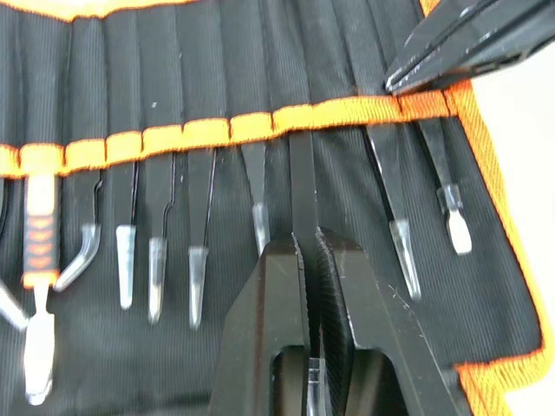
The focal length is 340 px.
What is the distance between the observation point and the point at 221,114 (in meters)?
0.125

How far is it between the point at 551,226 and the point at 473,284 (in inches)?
1.27

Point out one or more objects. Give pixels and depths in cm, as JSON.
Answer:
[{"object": "ribbed black fabric tool roll", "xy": [156, 78], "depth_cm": 13.0}]

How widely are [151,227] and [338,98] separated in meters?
0.081

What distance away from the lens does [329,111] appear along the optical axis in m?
0.122

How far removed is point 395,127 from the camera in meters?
0.122

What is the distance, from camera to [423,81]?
11.6 cm

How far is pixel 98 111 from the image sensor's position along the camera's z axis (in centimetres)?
12.8

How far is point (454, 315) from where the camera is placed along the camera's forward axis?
0.105 metres

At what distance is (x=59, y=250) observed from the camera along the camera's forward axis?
116 mm

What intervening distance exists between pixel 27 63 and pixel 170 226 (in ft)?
0.295

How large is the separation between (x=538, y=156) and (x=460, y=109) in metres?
0.030

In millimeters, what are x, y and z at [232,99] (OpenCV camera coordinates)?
(-16, -40, 127)

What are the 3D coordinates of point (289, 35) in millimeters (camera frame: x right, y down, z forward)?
(5, -67, 133)

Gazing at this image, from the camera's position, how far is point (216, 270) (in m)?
0.113
